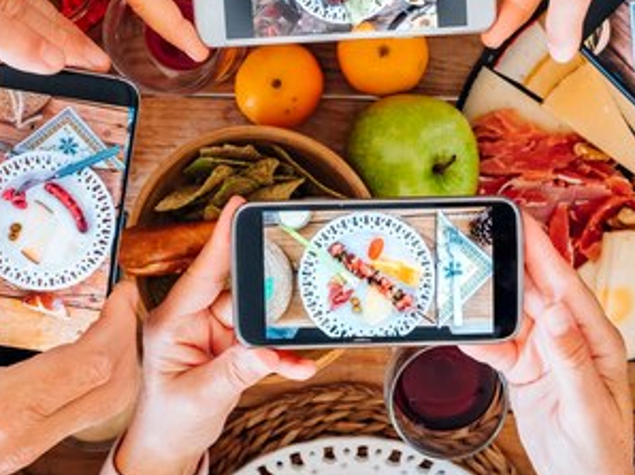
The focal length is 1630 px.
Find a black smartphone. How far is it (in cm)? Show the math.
Pixel: (43, 211)
Endpoints: (7, 363), (75, 71)
Size in pixels = sqrt((75 - 7)^2 + (363 - 71)^2) = 300 px
Real size ≈ 14.7 cm
Distance = focal length * real size / size in pixels = 1630 * 14.7 / 300 = 79.9 cm
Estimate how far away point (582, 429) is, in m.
0.80
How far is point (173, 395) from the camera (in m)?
0.81
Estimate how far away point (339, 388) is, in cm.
89.4
